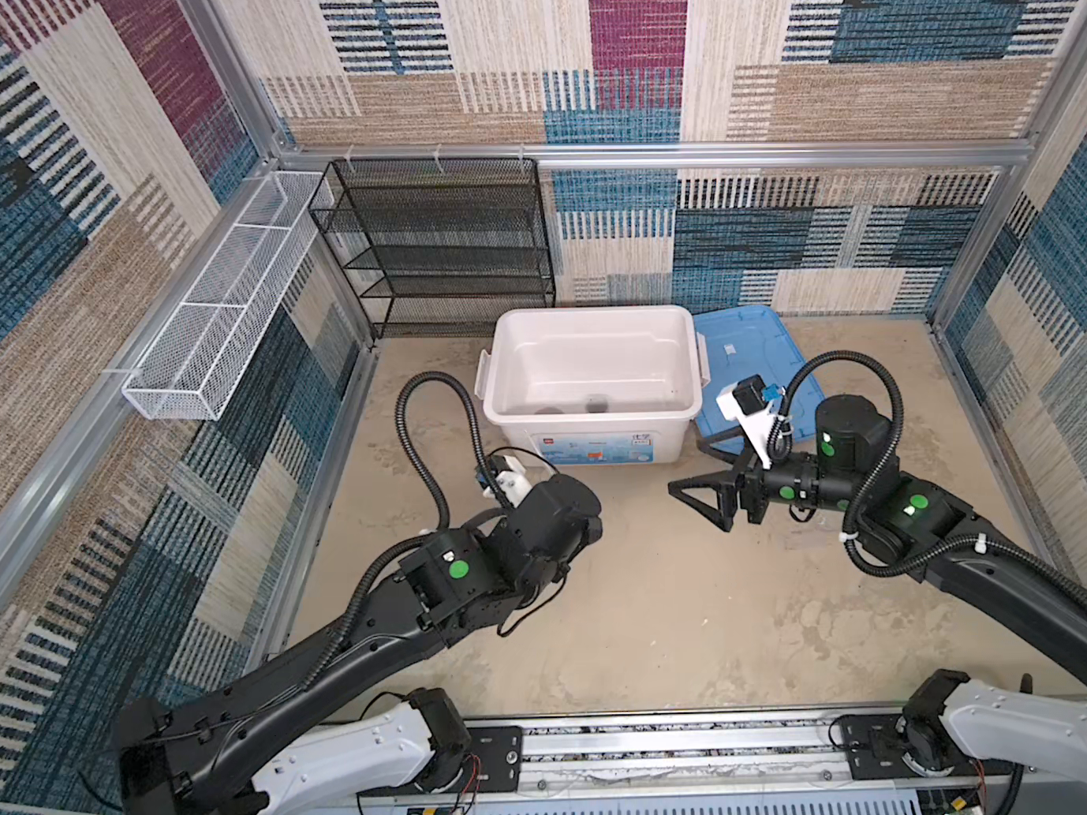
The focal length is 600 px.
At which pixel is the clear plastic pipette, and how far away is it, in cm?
(591, 569), 90.3 cm
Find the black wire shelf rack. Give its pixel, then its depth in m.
(423, 246), 1.122 m
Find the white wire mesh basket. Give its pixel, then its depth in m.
(196, 364), 0.717 m
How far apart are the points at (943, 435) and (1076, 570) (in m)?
0.27
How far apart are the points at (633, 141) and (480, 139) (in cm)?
24.7
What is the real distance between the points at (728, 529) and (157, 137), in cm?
82.6
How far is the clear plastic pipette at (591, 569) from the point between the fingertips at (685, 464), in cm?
30.1
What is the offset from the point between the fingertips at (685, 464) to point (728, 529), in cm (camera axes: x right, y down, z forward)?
3.9, 5.8, -7.1
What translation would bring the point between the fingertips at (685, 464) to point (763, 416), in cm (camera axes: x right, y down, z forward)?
7.3, -6.1, -8.3
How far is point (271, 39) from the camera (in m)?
0.84
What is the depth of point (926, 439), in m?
1.06
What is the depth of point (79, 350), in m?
0.61
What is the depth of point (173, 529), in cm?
73.9
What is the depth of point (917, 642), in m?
0.84
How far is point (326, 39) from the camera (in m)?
0.84
